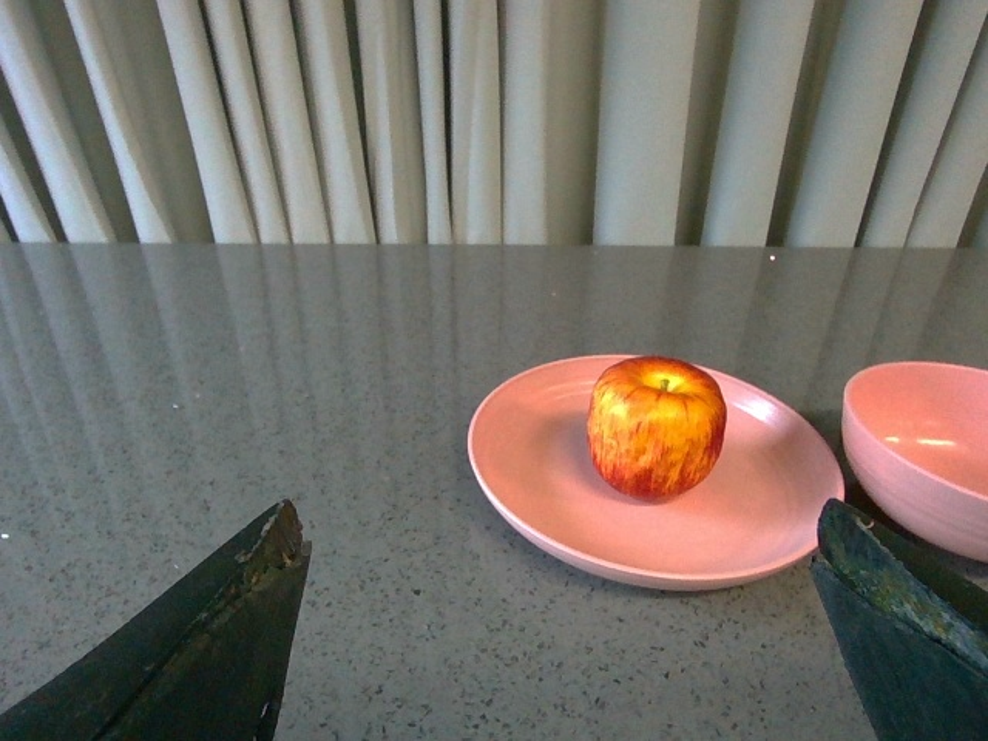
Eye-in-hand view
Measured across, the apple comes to 66 millimeters.
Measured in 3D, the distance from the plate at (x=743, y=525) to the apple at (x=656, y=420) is 75 millimeters.
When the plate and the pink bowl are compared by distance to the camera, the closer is the plate.
